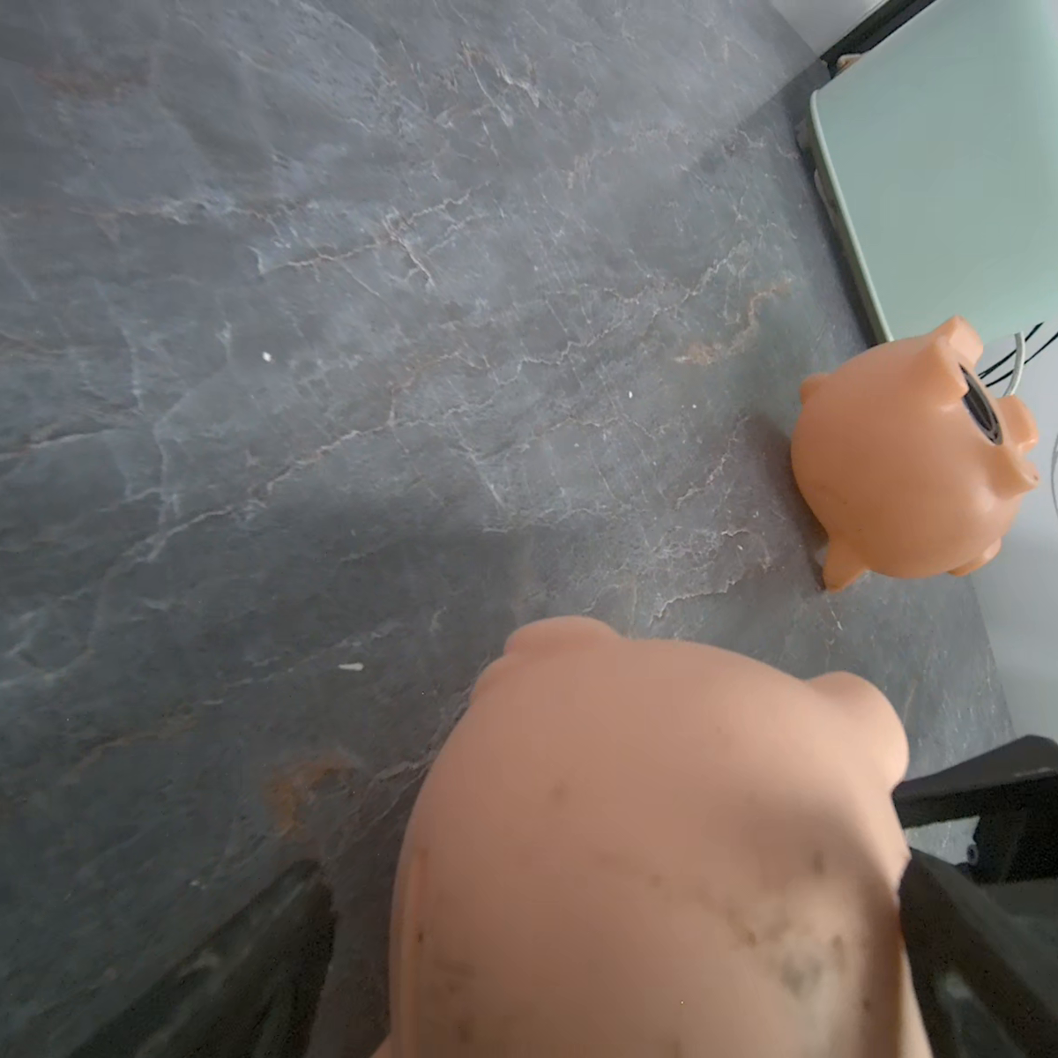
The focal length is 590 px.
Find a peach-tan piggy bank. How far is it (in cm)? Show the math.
Pixel: (912, 472)
Edges: (884, 344), (949, 571)
Size in the image = √((949 − 884)² + (571 − 344)²) = 236 px
Real size ≈ 11.0 cm
Depth = focal length × real size ÷ size in the image = 590 × 11.0 ÷ 236 = 27.5 cm
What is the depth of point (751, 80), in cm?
43.4
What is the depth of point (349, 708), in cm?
13.8
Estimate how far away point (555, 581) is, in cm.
19.3
